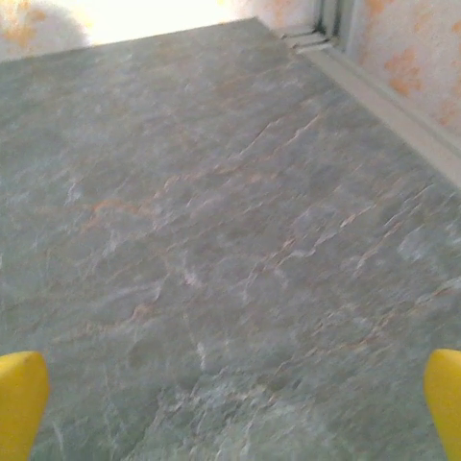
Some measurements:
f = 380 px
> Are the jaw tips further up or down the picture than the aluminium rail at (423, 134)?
down
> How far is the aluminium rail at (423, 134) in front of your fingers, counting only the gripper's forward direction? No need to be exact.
23 cm
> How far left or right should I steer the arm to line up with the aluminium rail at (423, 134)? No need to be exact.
right 15 cm
